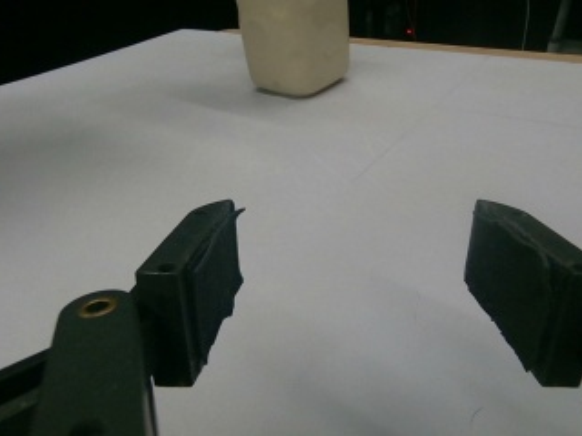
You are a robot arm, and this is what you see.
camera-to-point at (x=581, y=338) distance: 6.7 cm
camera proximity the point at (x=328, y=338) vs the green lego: not found
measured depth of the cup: 32.8 cm
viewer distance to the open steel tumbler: not in this picture
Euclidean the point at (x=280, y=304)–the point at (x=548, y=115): 25.0 cm
